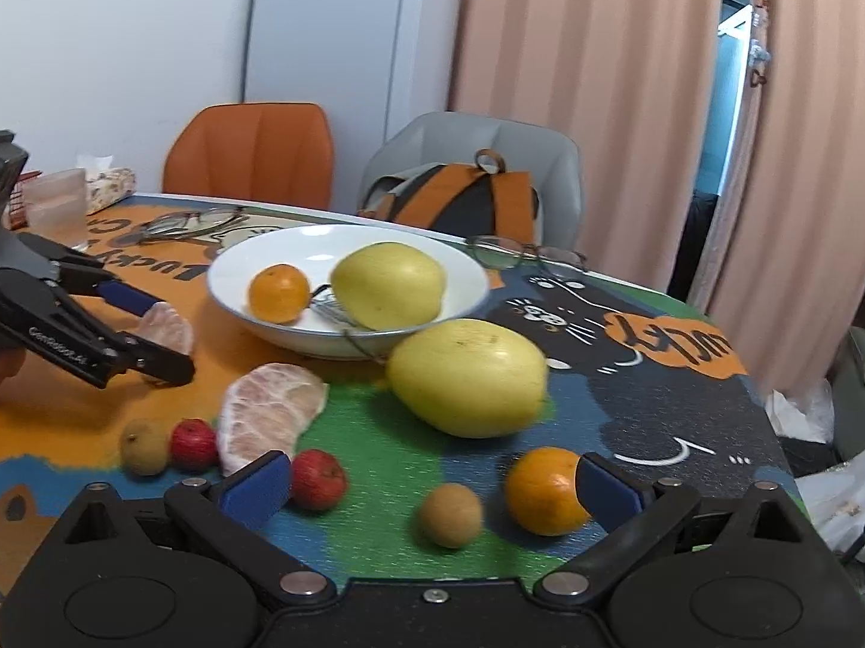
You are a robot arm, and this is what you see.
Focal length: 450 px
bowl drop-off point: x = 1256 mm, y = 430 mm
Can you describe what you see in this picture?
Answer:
A colourful cartoon-patterned table holds assorted fruit and a white bowl, with two black grippers in view, chairs behind the table and pinkish curtains in the background.
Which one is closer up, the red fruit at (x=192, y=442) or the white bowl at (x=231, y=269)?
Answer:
The red fruit.
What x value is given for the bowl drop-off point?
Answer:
The x value for the bowl drop-off point is 1256 mm.
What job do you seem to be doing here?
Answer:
I seem to be sorting or picking up fruit on the table, perhaps to put it in the bowl.
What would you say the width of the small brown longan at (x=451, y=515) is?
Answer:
1.1 inches.
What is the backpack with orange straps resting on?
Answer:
The grey chair.
